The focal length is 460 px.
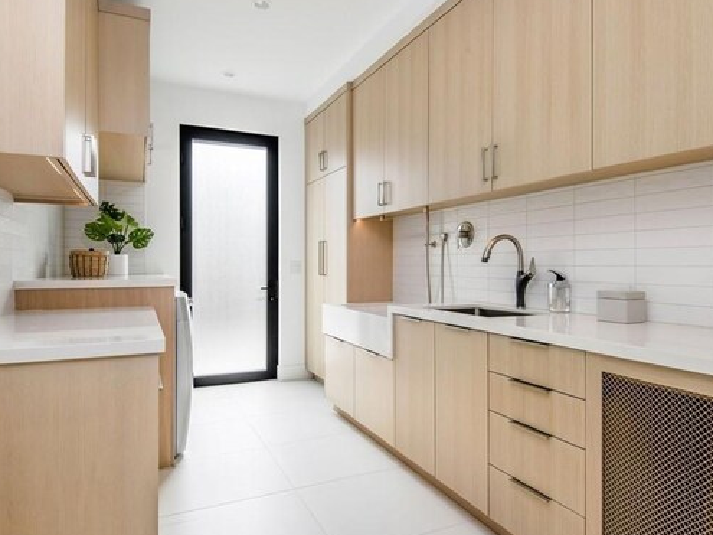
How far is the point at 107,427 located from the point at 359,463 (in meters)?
1.72

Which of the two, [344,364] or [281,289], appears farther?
[281,289]

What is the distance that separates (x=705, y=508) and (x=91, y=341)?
1.64 meters

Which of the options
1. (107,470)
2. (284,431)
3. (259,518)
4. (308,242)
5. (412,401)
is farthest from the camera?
(308,242)

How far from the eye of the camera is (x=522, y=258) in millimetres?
2483

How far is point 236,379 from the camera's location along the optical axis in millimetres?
4327

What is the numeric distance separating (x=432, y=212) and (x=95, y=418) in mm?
2510

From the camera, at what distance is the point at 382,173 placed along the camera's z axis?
3250 millimetres

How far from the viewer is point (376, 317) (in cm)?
282

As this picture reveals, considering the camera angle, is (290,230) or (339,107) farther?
(290,230)

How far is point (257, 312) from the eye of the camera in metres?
4.45

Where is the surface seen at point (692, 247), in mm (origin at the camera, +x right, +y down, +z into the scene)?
(1255, -76, 1783)

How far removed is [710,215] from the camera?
67.7 inches

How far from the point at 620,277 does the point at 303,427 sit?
2.16 meters

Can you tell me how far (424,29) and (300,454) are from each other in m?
2.62

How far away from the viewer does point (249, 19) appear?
301cm

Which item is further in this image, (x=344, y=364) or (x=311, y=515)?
(x=344, y=364)

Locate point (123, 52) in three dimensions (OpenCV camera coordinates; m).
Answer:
(-1.27, -1.17, 2.47)

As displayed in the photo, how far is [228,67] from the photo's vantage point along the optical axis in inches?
146

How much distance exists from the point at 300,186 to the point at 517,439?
3.30m

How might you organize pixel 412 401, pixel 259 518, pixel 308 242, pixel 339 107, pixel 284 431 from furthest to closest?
1. pixel 308 242
2. pixel 339 107
3. pixel 284 431
4. pixel 412 401
5. pixel 259 518

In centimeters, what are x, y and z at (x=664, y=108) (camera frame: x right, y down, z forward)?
(101, -52, 156)

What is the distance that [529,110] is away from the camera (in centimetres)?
207
